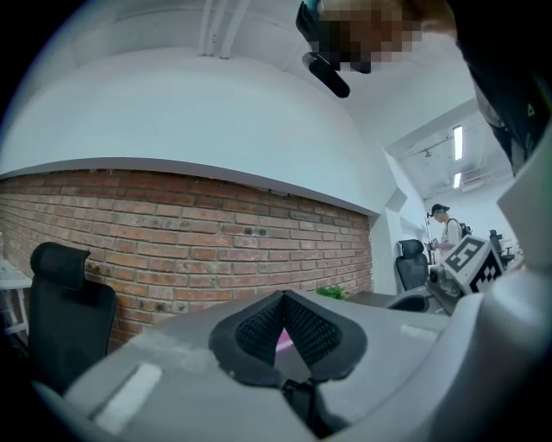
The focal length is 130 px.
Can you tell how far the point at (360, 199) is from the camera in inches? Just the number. 33.2
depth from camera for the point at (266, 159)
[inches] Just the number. 21.6
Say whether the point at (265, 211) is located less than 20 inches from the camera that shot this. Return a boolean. False
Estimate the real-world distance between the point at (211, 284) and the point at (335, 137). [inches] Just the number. 49.1
